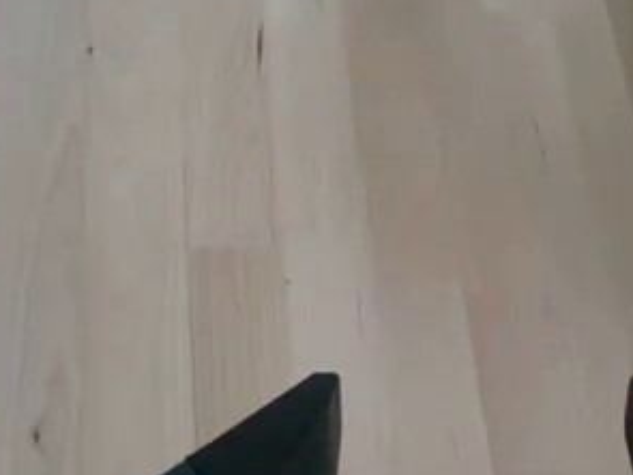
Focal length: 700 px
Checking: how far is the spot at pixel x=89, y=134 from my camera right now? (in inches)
Approximately 15 in

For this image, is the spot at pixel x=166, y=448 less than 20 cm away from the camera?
No

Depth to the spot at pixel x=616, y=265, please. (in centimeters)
Approximately 39 cm

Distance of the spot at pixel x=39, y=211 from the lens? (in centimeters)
Approximately 35 cm

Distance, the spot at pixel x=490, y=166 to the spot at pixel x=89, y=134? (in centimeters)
Approximately 22 cm

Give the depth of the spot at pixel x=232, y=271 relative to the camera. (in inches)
Approximately 14 in

